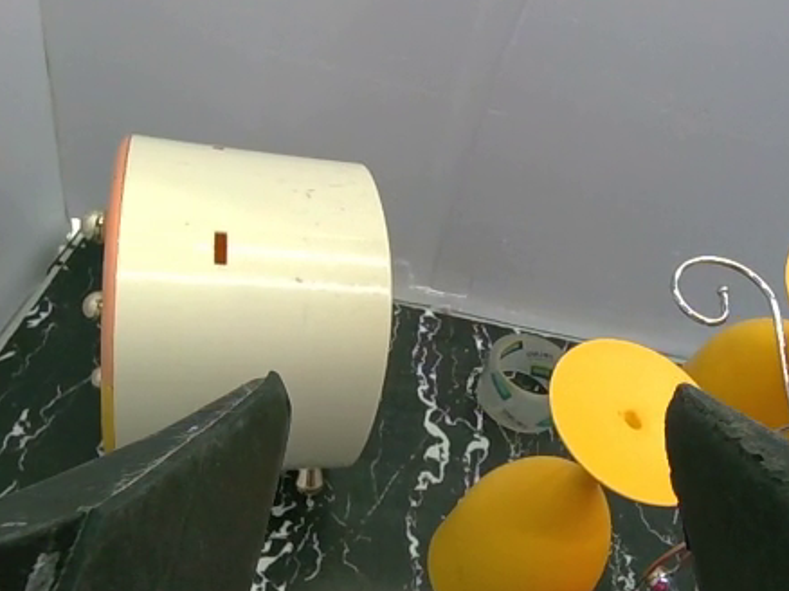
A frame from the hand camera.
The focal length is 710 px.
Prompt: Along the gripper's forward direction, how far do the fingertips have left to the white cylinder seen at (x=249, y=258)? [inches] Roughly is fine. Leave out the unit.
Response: 9

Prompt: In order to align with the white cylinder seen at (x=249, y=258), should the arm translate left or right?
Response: left

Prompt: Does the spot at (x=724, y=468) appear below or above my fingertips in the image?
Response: below

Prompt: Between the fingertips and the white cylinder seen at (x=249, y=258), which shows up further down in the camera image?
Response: the fingertips

